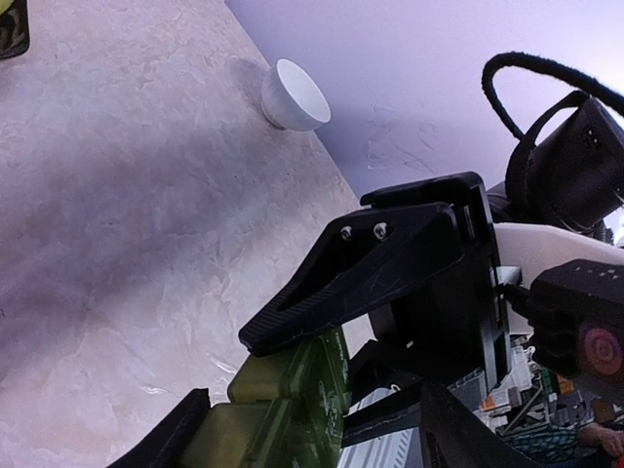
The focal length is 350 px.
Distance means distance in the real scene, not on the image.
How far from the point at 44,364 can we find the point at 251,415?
17.2cm

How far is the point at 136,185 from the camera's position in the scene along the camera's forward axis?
0.265m

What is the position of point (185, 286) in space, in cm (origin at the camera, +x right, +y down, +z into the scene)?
(-10.4, 4.2, 26.7)

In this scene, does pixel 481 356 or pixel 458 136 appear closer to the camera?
pixel 481 356

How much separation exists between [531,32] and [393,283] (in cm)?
62.7

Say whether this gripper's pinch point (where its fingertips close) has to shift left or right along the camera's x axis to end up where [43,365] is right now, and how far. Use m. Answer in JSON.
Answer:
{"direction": "left", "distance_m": 0.164}

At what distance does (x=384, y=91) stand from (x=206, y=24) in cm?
34.2

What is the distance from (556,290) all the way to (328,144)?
63.4cm

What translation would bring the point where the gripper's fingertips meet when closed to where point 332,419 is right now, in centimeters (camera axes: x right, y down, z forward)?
(0.5, 0.8, 0.4)

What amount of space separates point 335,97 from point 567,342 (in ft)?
2.077

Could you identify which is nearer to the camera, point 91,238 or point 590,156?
point 590,156

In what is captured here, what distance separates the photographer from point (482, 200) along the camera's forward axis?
0.124 meters

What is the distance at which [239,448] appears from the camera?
62 millimetres

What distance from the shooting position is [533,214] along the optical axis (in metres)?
0.160

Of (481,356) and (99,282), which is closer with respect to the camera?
(481,356)

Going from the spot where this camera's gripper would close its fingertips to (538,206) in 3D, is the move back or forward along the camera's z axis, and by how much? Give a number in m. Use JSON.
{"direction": "forward", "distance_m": 0.063}

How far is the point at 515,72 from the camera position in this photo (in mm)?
498

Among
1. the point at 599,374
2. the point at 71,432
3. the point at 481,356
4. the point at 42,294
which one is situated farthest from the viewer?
the point at 42,294

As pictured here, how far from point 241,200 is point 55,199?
0.660ft

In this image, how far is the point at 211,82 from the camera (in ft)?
1.350

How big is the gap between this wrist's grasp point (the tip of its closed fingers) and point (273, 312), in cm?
3.3

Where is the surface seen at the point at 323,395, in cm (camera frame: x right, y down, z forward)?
(0.3, 4.8, 9.6)

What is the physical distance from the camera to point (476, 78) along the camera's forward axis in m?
0.532

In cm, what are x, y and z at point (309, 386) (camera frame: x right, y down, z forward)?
(-0.1, 4.2, 8.9)

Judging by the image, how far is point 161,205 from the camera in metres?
0.279

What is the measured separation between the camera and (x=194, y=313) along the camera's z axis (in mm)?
263

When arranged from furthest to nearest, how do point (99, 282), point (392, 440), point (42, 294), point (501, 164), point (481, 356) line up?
point (501, 164), point (392, 440), point (99, 282), point (42, 294), point (481, 356)
